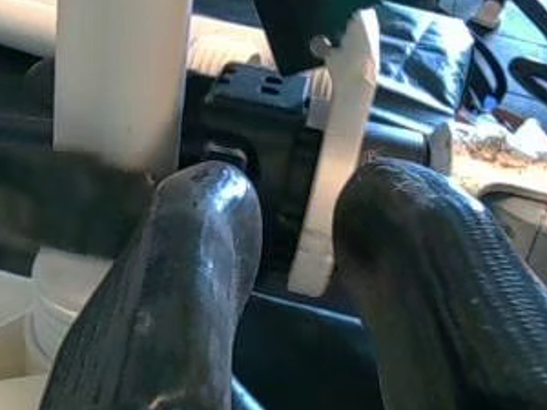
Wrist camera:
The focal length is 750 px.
Question: Of the surface at 307,81 and the surface at 241,287, which one is farther from the camera?
Answer: It's the surface at 307,81.

Question: Determine whether the surface at 46,139 or the surface at 248,270 is closer to the camera.
Answer: Should be the surface at 248,270.

Question: In terms of distance to the camera, which is greater: the surface at 281,235 or the surface at 150,252?
Answer: The surface at 281,235 lies farther out.

Question: Estimate depth: the surface at 363,190.
Answer: Its depth is about 0.095 meters.

